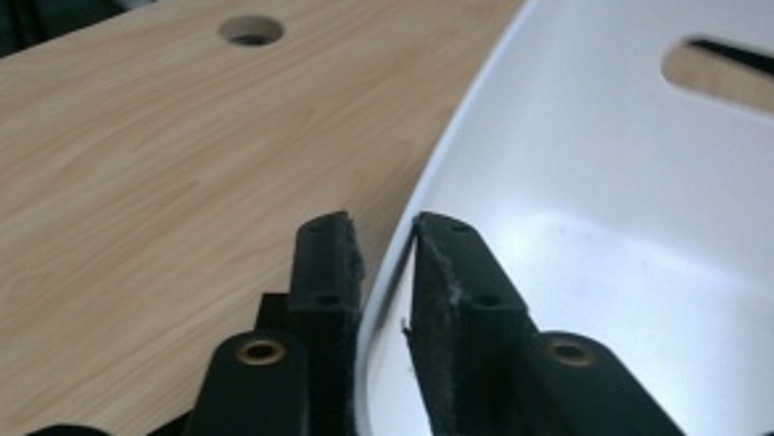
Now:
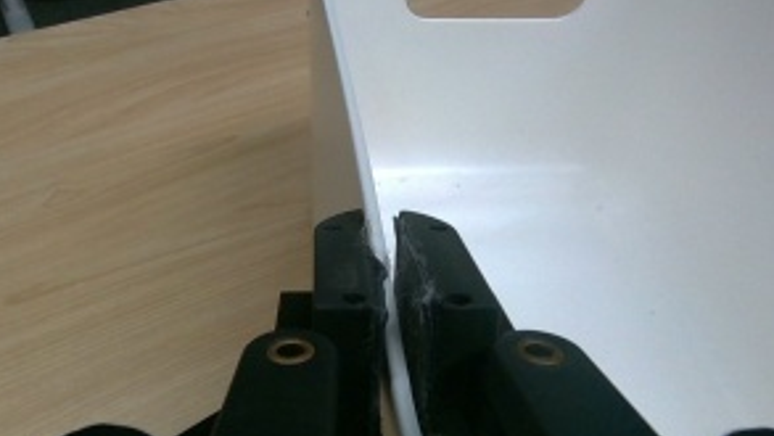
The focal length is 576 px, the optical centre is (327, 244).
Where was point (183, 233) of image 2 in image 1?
[181, 301]
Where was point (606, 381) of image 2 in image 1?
on the gripper
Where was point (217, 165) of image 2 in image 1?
[188, 217]
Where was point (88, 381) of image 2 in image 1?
out of view
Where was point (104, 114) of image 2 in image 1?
[38, 181]
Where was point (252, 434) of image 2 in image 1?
on the gripper
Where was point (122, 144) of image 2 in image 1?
[73, 211]
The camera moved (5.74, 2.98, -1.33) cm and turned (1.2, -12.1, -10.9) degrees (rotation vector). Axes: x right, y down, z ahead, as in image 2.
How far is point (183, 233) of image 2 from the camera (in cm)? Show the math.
Match in image 1: (181, 301)
Lens distortion: small
With the camera's turn undone = (181, 301) rotated by (-1.2, 12.1, 10.9) degrees = (296, 295)
Disparity in x = 296 - 183 = 113 px
Pixels from centre = 296 - 327 = -31 px
Depth = (focal length * move right - pixels from centre * move ahead) / disparity = (576 * 5.74 - (-31) * (-1.33)) / 113 = (3306.24 - 41.23) / 113 = 3265.01 / 113 = 28.9 cm
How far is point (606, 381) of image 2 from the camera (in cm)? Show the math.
Match in image 1: it moves with the camera, so can't triangulate
Depth by eye ~ 6.7 cm
